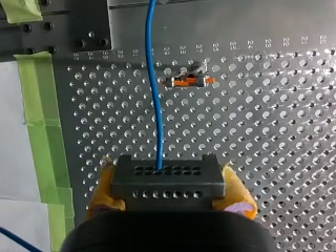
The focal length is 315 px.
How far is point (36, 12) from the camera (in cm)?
40.6
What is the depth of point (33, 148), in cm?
45.7
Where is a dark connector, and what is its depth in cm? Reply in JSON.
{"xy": [169, 191], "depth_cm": 11.6}
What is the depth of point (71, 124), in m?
0.438
